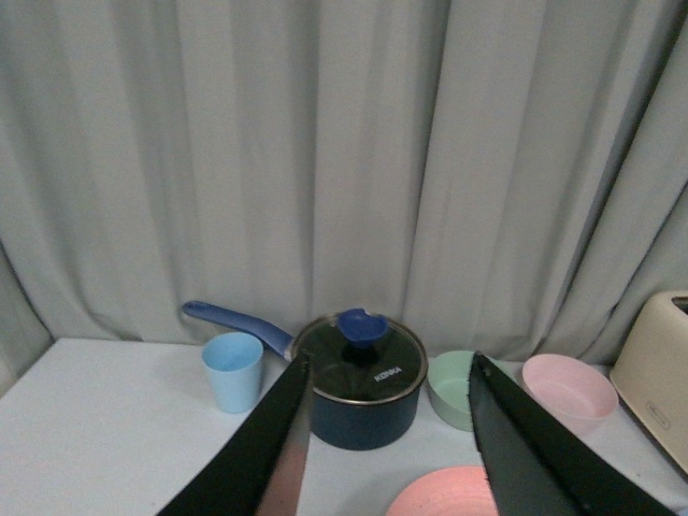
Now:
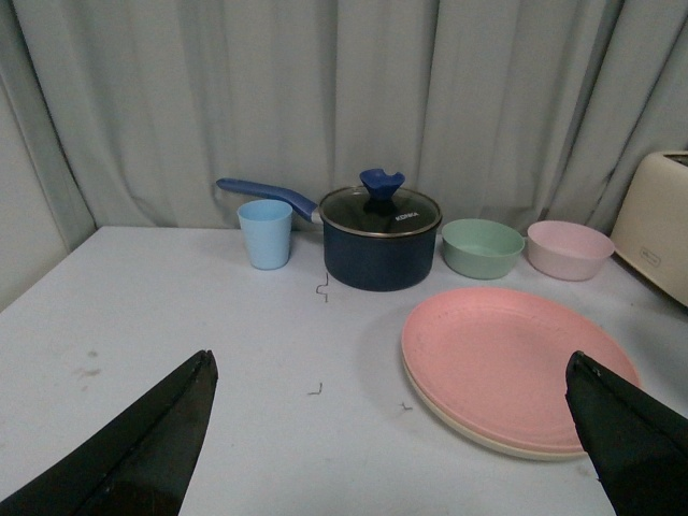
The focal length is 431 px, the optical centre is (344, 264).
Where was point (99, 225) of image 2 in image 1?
[56, 336]
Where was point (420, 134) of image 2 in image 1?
[407, 267]
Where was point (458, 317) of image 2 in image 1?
[443, 502]
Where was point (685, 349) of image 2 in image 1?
out of view
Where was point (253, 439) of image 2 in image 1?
out of view
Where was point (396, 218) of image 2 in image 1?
[375, 378]
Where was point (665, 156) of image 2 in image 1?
[673, 300]
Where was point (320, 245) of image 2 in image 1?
hidden
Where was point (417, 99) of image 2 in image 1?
[404, 234]
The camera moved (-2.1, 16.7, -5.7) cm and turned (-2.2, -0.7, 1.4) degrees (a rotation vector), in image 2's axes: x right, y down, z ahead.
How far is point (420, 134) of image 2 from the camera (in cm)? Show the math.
Match in image 1: (407, 267)
Lens distortion: small
Without the rotation = (407, 267) rotated by (2.2, 0.7, -1.4) degrees = (412, 249)
Disparity in y = 249 − 134 = 115 px
Pixels from centre = 249 − 264 = -15 px
Depth = (focal length × move down − pixels from centre × move ahead) / disparity = (431 × 16.7 − (-15) × (-5.7)) / 115 = (7197.7 − 85.5) / 115 = 7112.2 / 115 = 61.8 cm
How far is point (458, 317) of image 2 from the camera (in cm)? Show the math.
Match in image 1: (443, 502)
Lens distortion: small
Without the rotation = (443, 502) rotated by (2.2, 0.7, -1.4) degrees = (452, 479)
Disparity in y = 479 − 317 = 162 px
Pixels from centre = 479 − 264 = 215 px
Depth = (focal length × move down − pixels from centre × move ahead) / disparity = (431 × 16.7 − 215 × (-5.7)) / 162 = (7197.7 − (-1225.5)) / 162 = 8423.2 / 162 = 52.0 cm
